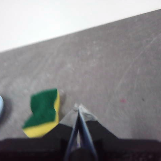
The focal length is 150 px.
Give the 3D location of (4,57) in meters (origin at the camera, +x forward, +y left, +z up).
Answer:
(0.799, 0.403, 0.122)

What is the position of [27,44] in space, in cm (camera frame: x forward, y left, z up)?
(86.1, 30.1, 20.4)

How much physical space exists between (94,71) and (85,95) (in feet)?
0.326

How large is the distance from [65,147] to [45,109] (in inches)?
9.87

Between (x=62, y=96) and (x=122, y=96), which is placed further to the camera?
(x=62, y=96)

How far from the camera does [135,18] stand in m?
0.666

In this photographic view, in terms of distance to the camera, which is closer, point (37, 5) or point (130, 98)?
point (130, 98)

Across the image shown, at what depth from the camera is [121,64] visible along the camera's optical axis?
1.344 ft

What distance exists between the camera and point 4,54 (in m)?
0.842

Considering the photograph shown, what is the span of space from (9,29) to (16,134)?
2.234 feet

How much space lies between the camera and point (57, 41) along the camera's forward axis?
74.6 centimetres

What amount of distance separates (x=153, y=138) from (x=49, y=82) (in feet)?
1.032

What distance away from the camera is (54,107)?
1.056 ft

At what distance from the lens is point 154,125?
0.245 metres

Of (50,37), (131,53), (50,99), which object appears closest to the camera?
(50,99)

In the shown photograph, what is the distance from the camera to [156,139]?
0.227 meters

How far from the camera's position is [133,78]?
13.79 inches

